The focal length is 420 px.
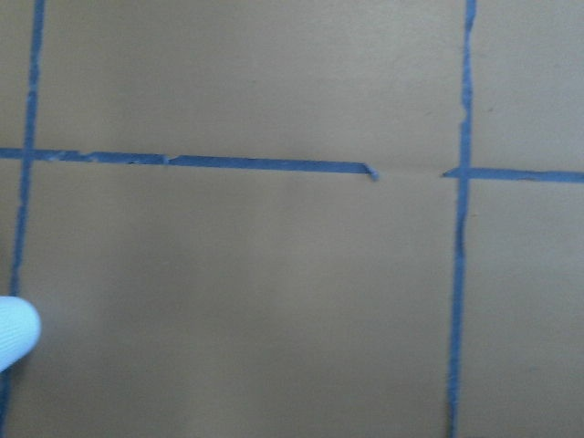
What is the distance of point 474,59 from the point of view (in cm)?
38.5

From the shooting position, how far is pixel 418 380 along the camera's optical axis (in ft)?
1.22

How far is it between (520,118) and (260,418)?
0.35 m

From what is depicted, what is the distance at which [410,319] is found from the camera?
374mm

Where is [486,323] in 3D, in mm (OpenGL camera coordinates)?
(171, -94, -373)

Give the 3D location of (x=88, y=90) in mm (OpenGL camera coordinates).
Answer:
(-187, 116, -385)

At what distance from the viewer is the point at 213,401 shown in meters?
0.37

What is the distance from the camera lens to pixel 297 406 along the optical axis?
1.216 feet

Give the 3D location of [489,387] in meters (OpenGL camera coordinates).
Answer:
(0.173, -0.149, -0.371)

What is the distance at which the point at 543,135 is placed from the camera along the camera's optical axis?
38.1 centimetres

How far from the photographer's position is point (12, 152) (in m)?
0.38

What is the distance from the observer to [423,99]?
0.38 m

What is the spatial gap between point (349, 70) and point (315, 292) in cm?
20.4

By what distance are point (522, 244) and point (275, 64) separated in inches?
10.85

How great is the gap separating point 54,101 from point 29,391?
0.854 ft

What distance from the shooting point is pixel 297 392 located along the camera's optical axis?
371mm

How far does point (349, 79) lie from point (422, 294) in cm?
20.4

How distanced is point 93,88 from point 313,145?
0.21m
